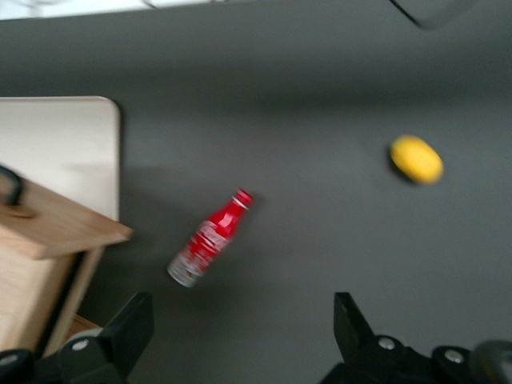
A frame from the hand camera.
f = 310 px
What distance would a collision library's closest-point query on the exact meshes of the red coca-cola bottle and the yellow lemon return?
Around 240 millimetres.
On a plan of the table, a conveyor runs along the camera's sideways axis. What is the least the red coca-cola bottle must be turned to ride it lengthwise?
Around 50 deg.
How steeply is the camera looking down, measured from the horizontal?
Around 84 deg.
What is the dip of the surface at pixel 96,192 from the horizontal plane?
Around 0 deg.
